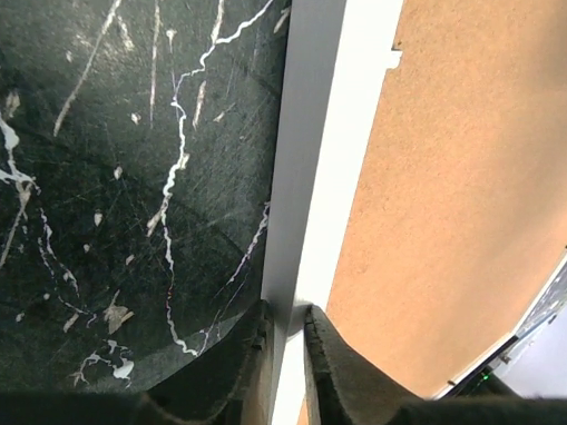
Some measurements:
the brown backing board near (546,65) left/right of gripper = right
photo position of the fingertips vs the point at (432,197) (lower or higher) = lower
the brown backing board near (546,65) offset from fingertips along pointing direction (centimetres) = 7.9
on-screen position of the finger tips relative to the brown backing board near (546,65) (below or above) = below
